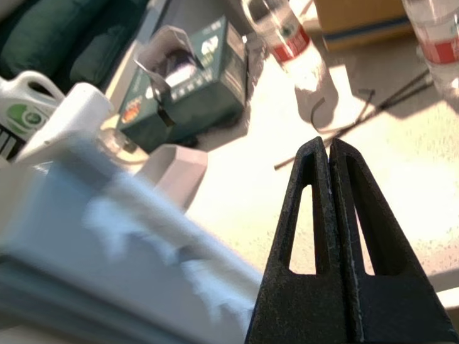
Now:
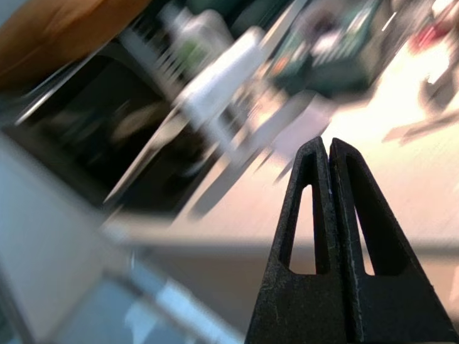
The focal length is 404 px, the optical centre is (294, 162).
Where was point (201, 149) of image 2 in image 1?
hidden
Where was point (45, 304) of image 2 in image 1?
out of view
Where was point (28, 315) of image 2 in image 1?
out of view
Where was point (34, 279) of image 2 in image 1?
out of view
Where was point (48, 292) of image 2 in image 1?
out of view
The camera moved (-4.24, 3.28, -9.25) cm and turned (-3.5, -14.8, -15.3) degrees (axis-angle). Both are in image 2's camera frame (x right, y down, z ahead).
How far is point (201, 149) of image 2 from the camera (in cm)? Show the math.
Match in image 1: hidden, so can't triangulate
Depth: about 96.2 cm
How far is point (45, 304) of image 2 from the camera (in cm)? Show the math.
Match in image 1: out of view, so can't triangulate
Depth: about 66.8 cm
